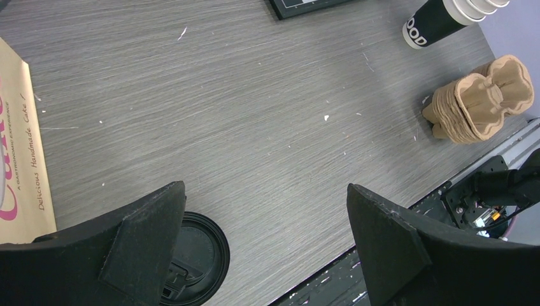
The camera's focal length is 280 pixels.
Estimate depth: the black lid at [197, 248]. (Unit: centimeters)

28.4 cm

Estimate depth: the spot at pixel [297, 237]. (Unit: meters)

0.377 m

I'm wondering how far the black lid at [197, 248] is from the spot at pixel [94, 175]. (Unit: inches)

5.7 in

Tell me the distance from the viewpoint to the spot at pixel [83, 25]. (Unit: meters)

0.331 m

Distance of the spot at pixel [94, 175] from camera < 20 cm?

no

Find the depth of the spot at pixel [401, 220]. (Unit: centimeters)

9.1 cm

